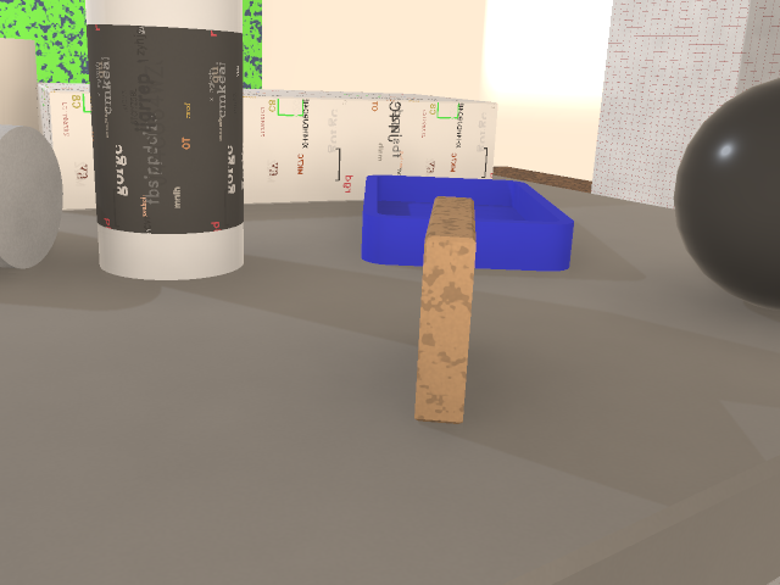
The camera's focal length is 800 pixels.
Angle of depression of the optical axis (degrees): 16
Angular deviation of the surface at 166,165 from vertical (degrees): 0
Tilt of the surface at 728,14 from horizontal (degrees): 90
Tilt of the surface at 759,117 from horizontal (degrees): 50
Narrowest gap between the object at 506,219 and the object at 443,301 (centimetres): 8.1
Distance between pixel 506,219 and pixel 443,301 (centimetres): 21.1
